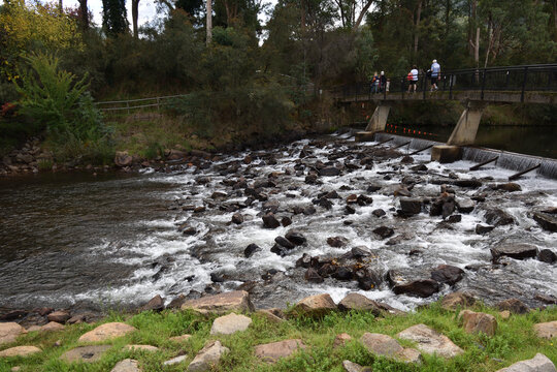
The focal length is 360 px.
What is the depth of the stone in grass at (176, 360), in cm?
430.7
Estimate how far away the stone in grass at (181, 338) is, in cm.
497.3
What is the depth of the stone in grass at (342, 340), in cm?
451.6
